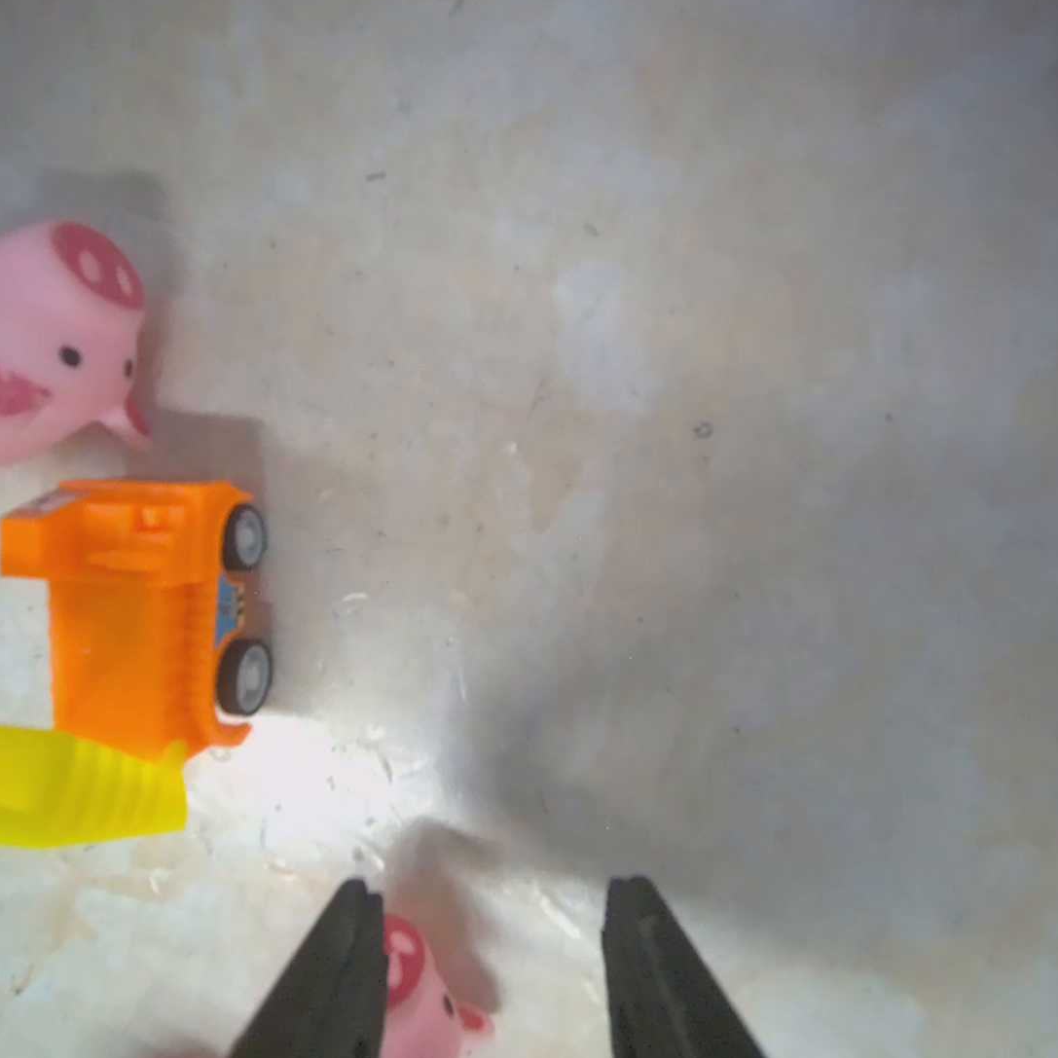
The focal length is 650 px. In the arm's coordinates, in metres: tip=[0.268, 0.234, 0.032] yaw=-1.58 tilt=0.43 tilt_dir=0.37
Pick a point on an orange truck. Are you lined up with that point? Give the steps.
Orange truck: pixel (144, 555)
Where the gripper would land: (547, 807)
Gap right in the picture ≈ -0.054 m
Gap up in the picture ≈ 0.044 m
Picture right, in the arm's axes = (cos(yaw), sin(yaw)) = (cos(-1.58), sin(-1.58)) = (-0.009, -1.000)
Picture up, in the arm's axes = (-sin(yaw), cos(yaw)) = (1.000, -0.009)
Move = gap right * picture right + gap up * picture up = -0.054 * (-0.009, -1.000) + 0.044 * (1.000, -0.009) = (0.044, 0.054) m
Goal = tip + move = (0.268, 0.234) + (0.044, 0.054) = (0.312, 0.288) m
Distance to move = sqrt(0.044^2 + 0.054^2) = 0.070 m
Lined up (within 0.02 m)? 0.070 >= 0.02, so no
